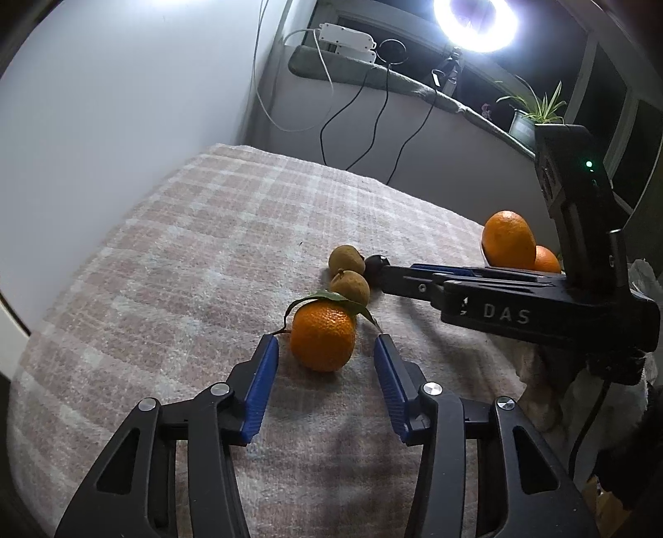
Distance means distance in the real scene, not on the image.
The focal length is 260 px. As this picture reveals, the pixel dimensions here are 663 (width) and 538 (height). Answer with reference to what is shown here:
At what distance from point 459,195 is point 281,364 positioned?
68.9cm

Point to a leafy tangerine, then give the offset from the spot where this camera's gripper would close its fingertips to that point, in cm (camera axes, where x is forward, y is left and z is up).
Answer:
(323, 339), offset (-2.0, 0.1, 0.7)

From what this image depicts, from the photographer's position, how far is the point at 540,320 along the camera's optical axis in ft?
0.233

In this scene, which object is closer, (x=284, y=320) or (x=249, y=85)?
(x=284, y=320)

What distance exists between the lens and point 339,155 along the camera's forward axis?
1.843 ft

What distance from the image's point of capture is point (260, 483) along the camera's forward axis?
8.0cm

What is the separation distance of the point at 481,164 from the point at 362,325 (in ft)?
2.122

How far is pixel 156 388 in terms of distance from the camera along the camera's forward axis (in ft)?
0.313

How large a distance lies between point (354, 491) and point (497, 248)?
0.762ft

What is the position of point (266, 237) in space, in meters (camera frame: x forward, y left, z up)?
(0.199, 0.048, 0.031)

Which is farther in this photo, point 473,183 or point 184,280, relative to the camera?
point 473,183

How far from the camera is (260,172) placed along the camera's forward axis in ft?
0.896

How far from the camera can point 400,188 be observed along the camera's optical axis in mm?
631

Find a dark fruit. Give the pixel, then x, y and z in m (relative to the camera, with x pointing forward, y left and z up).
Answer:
(375, 265), at (0.189, -0.036, 0.008)

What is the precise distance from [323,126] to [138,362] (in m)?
0.579

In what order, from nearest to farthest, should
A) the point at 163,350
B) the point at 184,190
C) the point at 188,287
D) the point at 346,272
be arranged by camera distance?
the point at 163,350
the point at 188,287
the point at 346,272
the point at 184,190

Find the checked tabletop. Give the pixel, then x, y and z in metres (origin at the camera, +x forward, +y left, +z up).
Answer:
(199, 248), at (0.169, 0.093, 0.020)

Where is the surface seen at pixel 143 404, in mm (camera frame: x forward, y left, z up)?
(61, 62, -43)

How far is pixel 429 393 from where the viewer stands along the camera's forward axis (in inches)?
2.85

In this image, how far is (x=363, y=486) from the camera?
89mm
